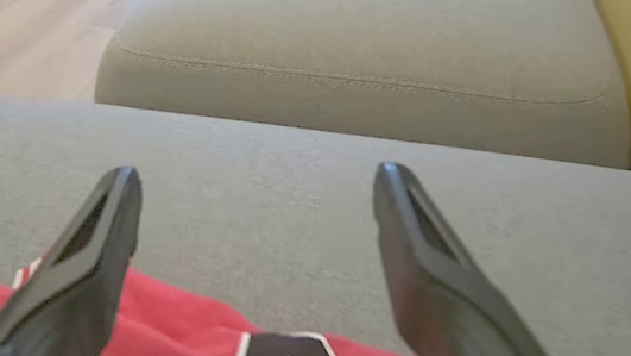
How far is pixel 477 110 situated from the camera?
0.57 metres

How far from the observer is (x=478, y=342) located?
0.252 feet

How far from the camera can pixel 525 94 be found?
0.57 metres

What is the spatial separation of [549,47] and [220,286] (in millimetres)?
450

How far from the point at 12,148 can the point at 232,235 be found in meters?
0.19

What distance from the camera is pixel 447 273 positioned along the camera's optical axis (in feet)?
0.28

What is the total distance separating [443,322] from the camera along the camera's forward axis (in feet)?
0.27

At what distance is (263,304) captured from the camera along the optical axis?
299mm

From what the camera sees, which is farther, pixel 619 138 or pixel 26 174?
pixel 619 138

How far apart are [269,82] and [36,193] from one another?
0.934 ft

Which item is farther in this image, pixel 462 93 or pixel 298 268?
pixel 462 93

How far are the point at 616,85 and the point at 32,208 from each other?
0.53 metres

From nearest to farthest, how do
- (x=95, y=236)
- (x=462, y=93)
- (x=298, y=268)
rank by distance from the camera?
(x=95, y=236) → (x=298, y=268) → (x=462, y=93)

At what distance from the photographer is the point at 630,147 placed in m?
0.60

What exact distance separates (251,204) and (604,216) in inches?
8.25

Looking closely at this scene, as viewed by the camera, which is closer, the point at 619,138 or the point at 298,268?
the point at 298,268

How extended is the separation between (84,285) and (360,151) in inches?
13.71

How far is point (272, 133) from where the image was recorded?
439 millimetres

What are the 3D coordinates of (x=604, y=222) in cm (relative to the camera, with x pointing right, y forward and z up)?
(16.8, 36.6, -2.5)

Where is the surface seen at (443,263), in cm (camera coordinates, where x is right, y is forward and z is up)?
(1.8, 8.7, -1.2)

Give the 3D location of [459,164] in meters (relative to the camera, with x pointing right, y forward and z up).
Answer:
(0.097, 0.413, 0.009)

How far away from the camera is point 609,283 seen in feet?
1.07

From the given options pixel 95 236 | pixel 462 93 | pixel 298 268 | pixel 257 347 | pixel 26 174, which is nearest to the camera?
pixel 95 236
